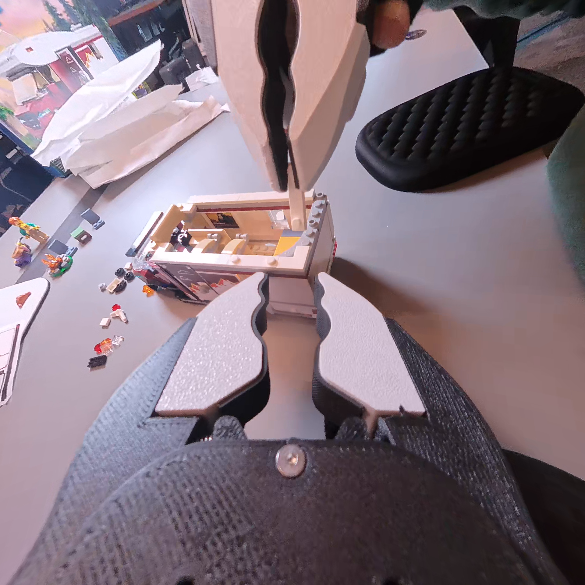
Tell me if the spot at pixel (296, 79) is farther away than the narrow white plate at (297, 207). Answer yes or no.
no
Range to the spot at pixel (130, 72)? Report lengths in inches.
14.6 in
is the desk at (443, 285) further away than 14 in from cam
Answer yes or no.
no
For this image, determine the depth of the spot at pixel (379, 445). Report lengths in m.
0.052 m
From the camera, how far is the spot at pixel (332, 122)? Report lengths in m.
0.098 m
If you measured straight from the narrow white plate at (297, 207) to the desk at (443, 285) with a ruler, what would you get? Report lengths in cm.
12.3 cm
